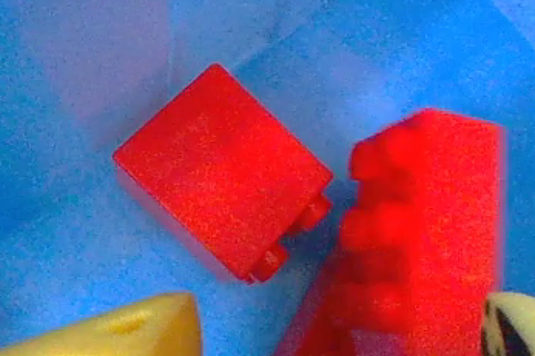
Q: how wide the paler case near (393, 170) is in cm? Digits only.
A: paler case not visible
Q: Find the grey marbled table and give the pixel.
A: no grey marbled table visible
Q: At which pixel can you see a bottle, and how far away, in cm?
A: not in this picture
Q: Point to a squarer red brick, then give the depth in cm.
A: (224, 168), 13.4cm
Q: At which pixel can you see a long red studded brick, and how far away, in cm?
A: (409, 296), 11.3cm
